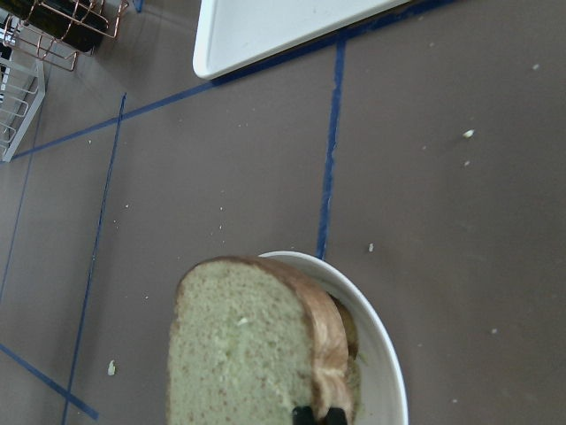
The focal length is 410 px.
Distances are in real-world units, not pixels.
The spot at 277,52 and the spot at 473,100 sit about 8.2 inches from each other.
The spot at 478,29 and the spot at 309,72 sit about 5.7 inches from each other.
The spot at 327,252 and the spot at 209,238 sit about 5.9 inches from each other.
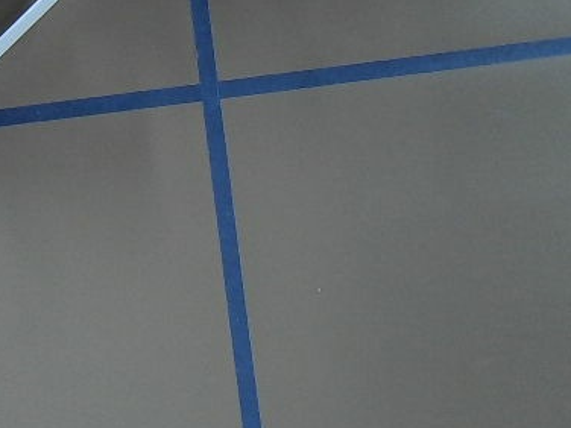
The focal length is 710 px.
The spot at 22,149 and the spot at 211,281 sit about 5.0 inches from each other.
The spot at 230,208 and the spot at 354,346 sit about 3.9 inches from each other.
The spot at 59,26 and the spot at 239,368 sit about 8.3 inches from each other.
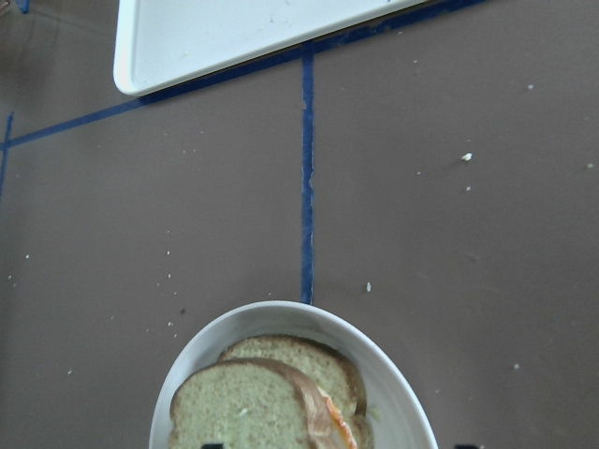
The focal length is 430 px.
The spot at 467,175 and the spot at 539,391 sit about 4.9 inches from each other.
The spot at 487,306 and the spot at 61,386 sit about 14.8 inches from each other.
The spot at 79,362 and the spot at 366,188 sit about 12.0 inches from each other.
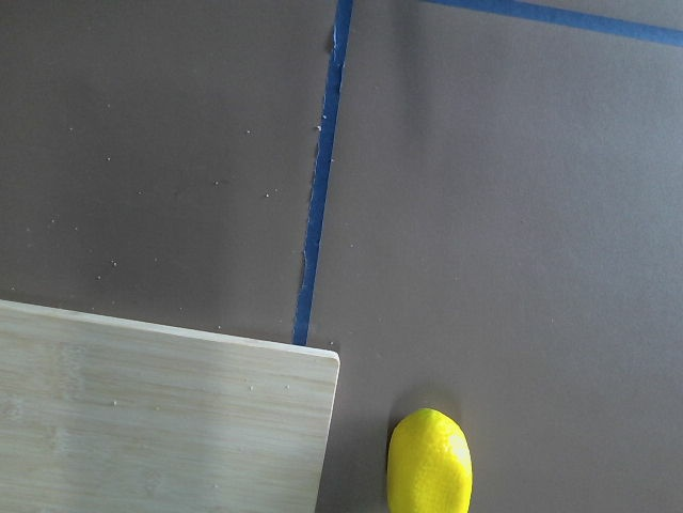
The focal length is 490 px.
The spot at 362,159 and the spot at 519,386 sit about 7.7 inches from each other.
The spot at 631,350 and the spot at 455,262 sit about 5.7 inches from each other.
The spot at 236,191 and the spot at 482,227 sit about 6.7 inches from each other.
